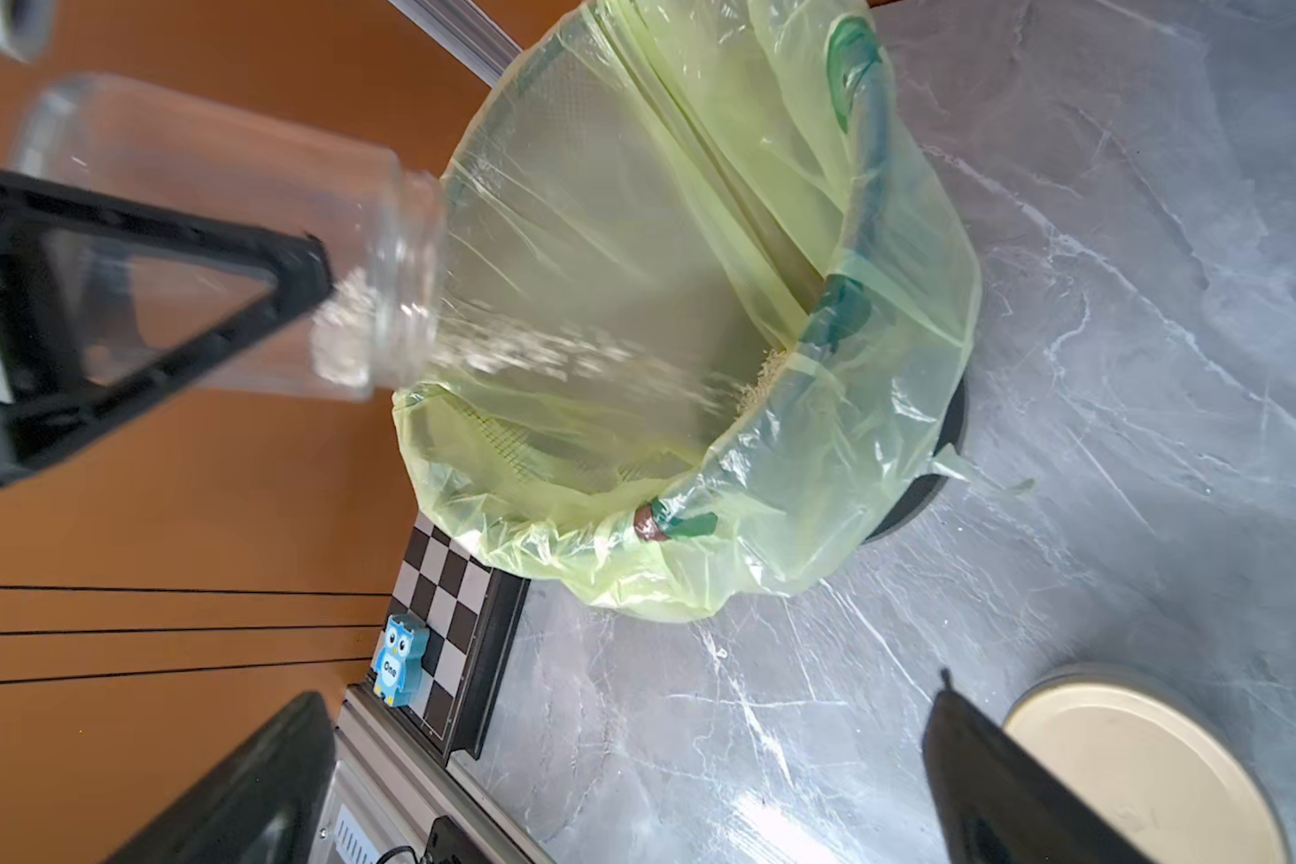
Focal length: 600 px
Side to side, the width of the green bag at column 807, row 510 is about 23.7 centimetres.
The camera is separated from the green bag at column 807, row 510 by 18.0 centimetres.
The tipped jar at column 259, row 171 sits 18.1 centimetres from the camera.
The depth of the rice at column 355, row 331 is 19.6 centimetres.
